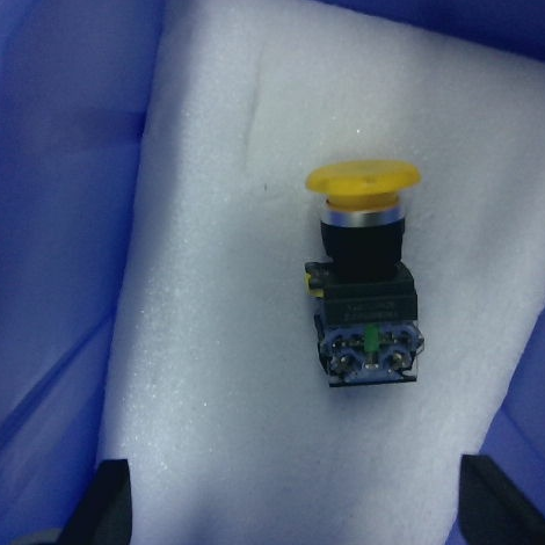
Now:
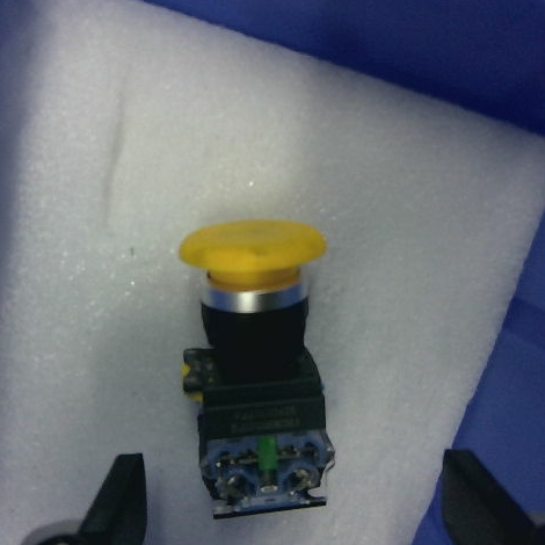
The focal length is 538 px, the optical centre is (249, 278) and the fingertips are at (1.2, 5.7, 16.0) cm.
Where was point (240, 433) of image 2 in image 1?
[351, 321]
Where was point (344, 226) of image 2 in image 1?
[434, 164]
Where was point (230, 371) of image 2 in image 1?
[343, 275]
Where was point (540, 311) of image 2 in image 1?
out of view
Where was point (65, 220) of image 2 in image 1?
[216, 164]
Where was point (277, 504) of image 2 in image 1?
[378, 379]
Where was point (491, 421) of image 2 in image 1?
out of view
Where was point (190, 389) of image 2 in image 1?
[314, 286]
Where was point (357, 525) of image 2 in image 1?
[441, 413]
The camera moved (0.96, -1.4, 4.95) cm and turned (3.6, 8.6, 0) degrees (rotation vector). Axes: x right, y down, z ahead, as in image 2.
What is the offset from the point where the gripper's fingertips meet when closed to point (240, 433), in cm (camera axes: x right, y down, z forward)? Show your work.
Same point in image 1: (351, 321)
Lens distortion: small
Without the rotation = (351, 321) rotated by (-3.6, -8.6, 0) degrees = (269, 354)
Parallax in y = 354 - 433 = -79 px
Pixels from centre = 354 - 278 = 76 px
Depth = (focal length * move down - pixels from centre * move ahead) / parallax = (538 * (-1.4) - 76 * 4.95) / (-79) = (-753.2 - 376.2) / (-79) = -1129.4 / (-79) = 14.3 cm
Right of the camera = (x - centre x) * depth / focal length = (240 - 249) * 14.3 / 538 = -0.2 cm
Down from the camera = (y - centre y) * depth / focal length = (433 - 278) * 14.3 / 538 = 4.1 cm
Offset = (right, down, depth) - fingertips = (-0.2, 4.1, 14.3) - (1.2, 5.7, 16.0) = (-1.4, -1.6, -1.7) cm
Between the fingers? no
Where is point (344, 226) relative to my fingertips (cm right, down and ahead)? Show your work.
Same point in image 1: (434, 164)
Lens distortion: small
Without the rotation = (434, 164) rotated by (-3.6, -8.6, 0) degrees = (346, 203)
Parallax in y = 203 - 226 = -23 px
Pixels from centre = 203 - 278 = -75 px
Depth = (focal length * move down - pixels from centre * move ahead) / parallax = (538 * (-1.4) - (-75) * 4.95) / (-23) = (-753.2 - (-371.25)) / (-23) = -381.95 / (-23) = 16.6 cm
Right of the camera = (x - centre x) * depth / focal length = (344 - 249) * 16.6 / 538 = 2.9 cm
Down from the camera = (y - centre y) * depth / focal length = (226 - 278) * 16.6 / 538 = -1.6 cm
Offset = (right, down, depth) - fingertips = (2.9, -1.6, 16.6) - (1.2, 5.7, 16.0) = (1.7, -7.3, 0.6) cm
Between the fingers? no
